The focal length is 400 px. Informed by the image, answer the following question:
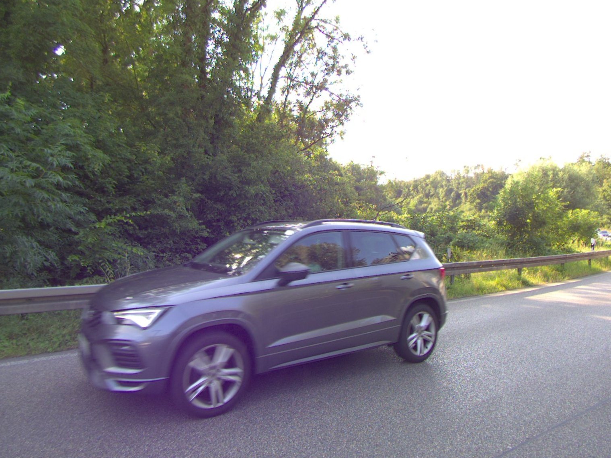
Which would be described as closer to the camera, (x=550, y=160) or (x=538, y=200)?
(x=538, y=200)

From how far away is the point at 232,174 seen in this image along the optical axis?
47.7 feet

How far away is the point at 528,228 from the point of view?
756 inches

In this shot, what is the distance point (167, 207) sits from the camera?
12217mm

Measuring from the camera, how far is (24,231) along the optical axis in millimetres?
7236

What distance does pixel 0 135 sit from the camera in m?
7.27

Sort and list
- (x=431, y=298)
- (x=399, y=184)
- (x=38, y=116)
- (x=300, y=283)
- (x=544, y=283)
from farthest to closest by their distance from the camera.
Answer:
1. (x=399, y=184)
2. (x=544, y=283)
3. (x=38, y=116)
4. (x=431, y=298)
5. (x=300, y=283)

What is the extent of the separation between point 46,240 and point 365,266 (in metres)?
6.89

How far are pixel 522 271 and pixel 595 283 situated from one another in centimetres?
251

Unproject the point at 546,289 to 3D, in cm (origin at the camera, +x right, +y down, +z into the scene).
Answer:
(631, 155, 1086)

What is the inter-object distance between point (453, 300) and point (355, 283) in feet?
6.04

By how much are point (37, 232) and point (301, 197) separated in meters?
11.1

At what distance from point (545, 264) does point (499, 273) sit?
4302mm

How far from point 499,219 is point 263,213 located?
12.3 metres

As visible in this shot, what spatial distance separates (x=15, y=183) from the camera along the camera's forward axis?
234 inches

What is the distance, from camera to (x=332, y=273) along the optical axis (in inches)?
157

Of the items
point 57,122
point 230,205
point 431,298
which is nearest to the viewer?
point 431,298

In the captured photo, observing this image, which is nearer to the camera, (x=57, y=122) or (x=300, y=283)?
(x=300, y=283)

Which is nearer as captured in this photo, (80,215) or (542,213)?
(80,215)

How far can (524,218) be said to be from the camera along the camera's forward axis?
1995 cm

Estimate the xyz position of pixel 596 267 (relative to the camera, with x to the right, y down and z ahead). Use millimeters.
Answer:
(12531, 1622, 17995)

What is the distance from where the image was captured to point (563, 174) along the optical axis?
145 ft

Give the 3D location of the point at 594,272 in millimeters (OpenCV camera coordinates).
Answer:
(10923, 1597, 15774)
